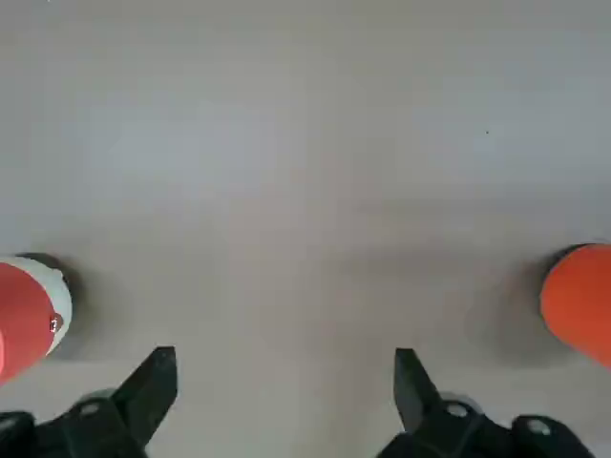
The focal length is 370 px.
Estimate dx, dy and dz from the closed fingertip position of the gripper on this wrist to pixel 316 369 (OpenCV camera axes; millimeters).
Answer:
(25, 188, 494)

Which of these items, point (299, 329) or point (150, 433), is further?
point (299, 329)

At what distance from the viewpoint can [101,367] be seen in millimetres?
650

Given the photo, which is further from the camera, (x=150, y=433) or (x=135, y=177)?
(x=135, y=177)

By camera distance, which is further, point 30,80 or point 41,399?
point 41,399

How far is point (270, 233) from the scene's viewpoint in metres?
0.614

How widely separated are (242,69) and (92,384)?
1.977 feet

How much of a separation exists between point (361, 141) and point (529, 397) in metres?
0.544

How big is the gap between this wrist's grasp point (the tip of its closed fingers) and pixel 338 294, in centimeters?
48.0

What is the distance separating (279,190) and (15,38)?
470 millimetres

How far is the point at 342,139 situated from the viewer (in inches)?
23.26

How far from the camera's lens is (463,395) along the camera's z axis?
2.154 ft

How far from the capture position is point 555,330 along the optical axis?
0.604 m

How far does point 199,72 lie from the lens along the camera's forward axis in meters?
0.578

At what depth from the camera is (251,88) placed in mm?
581

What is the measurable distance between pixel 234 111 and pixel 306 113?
115 millimetres

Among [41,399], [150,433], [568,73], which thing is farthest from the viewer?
[41,399]

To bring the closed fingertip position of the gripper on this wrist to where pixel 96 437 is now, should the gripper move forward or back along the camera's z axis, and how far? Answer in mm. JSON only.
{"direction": "back", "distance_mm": 72}

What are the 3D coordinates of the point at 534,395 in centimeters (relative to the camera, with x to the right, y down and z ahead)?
(40.7, 28.9, 65.7)

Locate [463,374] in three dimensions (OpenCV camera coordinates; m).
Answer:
(0.277, 0.248, 0.651)

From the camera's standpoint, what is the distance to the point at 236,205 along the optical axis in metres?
0.608

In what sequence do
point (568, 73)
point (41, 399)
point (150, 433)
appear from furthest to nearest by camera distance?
1. point (41, 399)
2. point (568, 73)
3. point (150, 433)

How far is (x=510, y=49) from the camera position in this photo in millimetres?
569

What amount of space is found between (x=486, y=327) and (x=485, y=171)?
269mm

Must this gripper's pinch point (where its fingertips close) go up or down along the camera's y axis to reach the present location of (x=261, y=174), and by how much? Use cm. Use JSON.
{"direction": "up", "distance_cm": 14.8}

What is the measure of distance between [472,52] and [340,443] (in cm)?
70.0

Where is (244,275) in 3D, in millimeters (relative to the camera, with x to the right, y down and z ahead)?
(-105, 69, 625)
